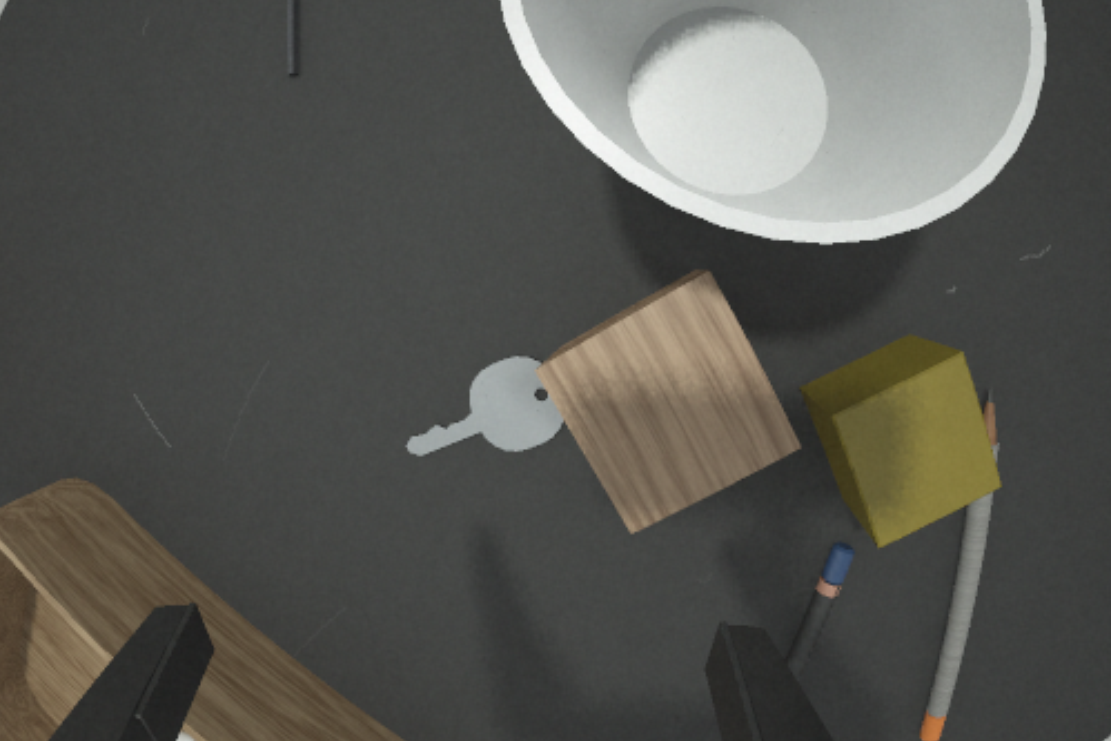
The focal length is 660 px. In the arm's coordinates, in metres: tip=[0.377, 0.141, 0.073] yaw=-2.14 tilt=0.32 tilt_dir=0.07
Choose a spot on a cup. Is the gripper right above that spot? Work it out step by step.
Cup: at (784, 61)
Spot straight below the gripper: (567, 427)
Error right in the picture ≈ 0.059 m
Error up in the picture ≈ 0.112 m
Picture right, in the arm's axes = (cos(yaw), sin(yaw)) = (cos(-2.14), sin(-2.14)) = (-0.539, -0.842)
Picture up, in the arm's axes = (-sin(yaw), cos(yaw)) = (0.842, -0.539)
Move = error right × picture right + error up × picture up = 0.059 × (-0.539, -0.842) + 0.112 × (0.842, -0.539) = (0.063, -0.110) m
New position = tip + move = (0.377, 0.141) + (0.063, -0.110) = (0.440, 0.031) m
Distance to move = √(0.063² + (-0.110)²) = 0.127 m
Lined up (within 0.02 m)? 0.127 ≥ 0.02, so no
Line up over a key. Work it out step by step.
Key: at (499, 410)
Spot straight below the gripper: (567, 427)
Error right in the picture ≈ -0.019 m
Error up in the picture ≈ 0.004 m
Picture right, in the arm's axes = (cos(yaw), sin(yaw)) = (cos(-2.14), sin(-2.14)) = (-0.539, -0.842)
Picture up, in the arm's axes = (-sin(yaw), cos(yaw)) = (0.842, -0.539)
Move = error right × picture right + error up × picture up = -0.019 × (-0.539, -0.842) + 0.004 × (0.842, -0.539) = (0.014, 0.014) m
New position = tip + move = (0.377, 0.141) + (0.014, 0.014) = (0.391, 0.155) m
Distance to move = √(0.014² + 0.014²) = 0.01980 m
Lined up to begin with (within 0.02 m)? 0.01980 < 0.02, so yes
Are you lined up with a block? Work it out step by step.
Block: at (669, 401)
Spot straight below the gripper: (567, 427)
Error right in the picture ≈ 0.028 m
Error up in the picture ≈ 0.019 m
Picture right, in the arm's axes = (cos(yaw), sin(yaw)) = (cos(-2.14), sin(-2.14)) = (-0.539, -0.842)
Picture up, in the arm's axes = (-sin(yaw), cos(yaw)) = (0.842, -0.539)
Move = error right × picture right + error up × picture up = 0.028 × (-0.539, -0.842) + 0.019 × (0.842, -0.539) = (0.001, -0.034) m
New position = tip + move = (0.377, 0.141) + (0.001, -0.034) = (0.378, 0.107) m
Distance to move = √(0.001² + (-0.034)²) = 0.034 m
Lined up (within 0.02 m)? 0.034 ≥ 0.02, so no
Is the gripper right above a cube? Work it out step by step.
Cube: at (905, 437)
Spot straight below the gripper: (567, 427)
Error right in the picture ≈ 0.088 m
Error up in the picture ≈ 0.015 m
Picture right, in the arm's axes = (cos(yaw), sin(yaw)) = (cos(-2.14), sin(-2.14)) = (-0.539, -0.842)
Picture up, in the arm's axes = (-sin(yaw), cos(yaw)) = (0.842, -0.539)
Move = error right × picture right + error up × picture up = 0.088 × (-0.539, -0.842) + 0.015 × (0.842, -0.539) = (-0.035, -0.082) m
New position = tip + move = (0.377, 0.141) + (-0.035, -0.082) = (0.342, 0.059) m
Distance to move = √((-0.035)² + (-0.082)²) = 0.089 m
Lined up (within 0.02 m)? 0.089 ≥ 0.02, so no
